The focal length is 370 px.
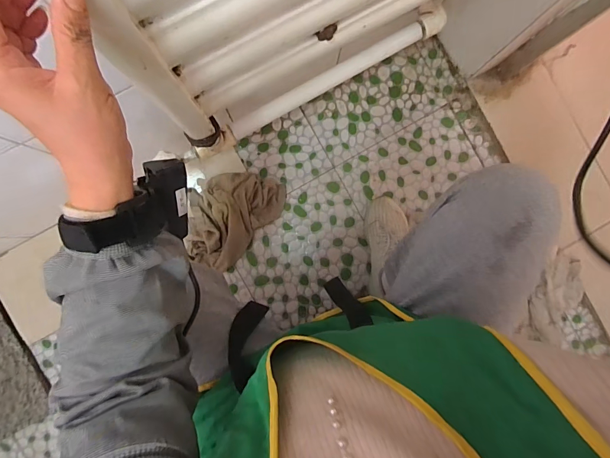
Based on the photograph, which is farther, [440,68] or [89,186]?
[440,68]

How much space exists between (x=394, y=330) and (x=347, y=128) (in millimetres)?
584

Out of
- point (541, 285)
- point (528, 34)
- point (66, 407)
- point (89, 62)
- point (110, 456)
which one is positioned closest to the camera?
point (89, 62)

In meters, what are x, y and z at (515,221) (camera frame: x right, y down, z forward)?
(0.225, -0.009, 0.393)

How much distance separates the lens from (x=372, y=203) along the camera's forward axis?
0.800 m

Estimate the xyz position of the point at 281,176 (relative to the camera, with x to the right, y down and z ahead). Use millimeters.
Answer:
(-53, -117, 817)

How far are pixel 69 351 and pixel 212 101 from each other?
340mm

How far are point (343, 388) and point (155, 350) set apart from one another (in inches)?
6.40

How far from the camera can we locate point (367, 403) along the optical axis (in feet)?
0.816

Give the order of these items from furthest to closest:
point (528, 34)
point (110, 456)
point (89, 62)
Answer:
point (528, 34) → point (110, 456) → point (89, 62)

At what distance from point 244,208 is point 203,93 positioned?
0.343 meters

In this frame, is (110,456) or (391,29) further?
(391,29)

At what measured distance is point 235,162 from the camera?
2.673ft

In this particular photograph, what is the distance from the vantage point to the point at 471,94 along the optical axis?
81.8 centimetres

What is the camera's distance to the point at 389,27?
709mm

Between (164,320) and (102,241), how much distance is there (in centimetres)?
8.7

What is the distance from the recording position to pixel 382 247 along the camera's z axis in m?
0.753

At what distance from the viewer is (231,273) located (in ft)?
2.671

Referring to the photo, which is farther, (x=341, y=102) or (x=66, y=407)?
(x=341, y=102)

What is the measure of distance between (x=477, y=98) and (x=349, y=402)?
781mm

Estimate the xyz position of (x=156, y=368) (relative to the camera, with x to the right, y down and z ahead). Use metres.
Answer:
(-0.125, 0.117, 0.308)

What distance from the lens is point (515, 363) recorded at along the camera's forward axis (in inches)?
9.12

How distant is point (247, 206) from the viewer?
78.6 cm
